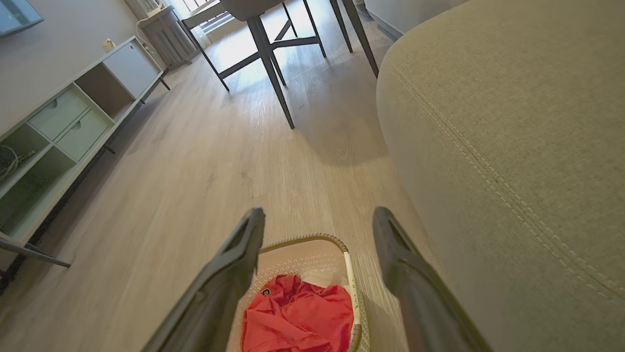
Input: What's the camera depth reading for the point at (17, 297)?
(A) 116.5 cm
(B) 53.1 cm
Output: A
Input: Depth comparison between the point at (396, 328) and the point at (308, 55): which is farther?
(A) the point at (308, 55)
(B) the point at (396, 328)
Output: A
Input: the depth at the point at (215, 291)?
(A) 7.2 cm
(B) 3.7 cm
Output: A
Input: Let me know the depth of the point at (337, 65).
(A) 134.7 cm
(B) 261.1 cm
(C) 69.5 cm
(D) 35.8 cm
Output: A
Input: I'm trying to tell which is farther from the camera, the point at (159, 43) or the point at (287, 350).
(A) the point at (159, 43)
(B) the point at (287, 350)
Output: A
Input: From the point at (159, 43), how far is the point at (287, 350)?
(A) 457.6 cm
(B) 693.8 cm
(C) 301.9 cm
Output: C
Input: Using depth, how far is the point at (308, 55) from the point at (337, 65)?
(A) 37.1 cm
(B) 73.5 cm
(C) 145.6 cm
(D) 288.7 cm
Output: A
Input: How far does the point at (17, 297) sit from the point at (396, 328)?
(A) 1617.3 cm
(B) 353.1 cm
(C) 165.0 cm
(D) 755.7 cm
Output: C
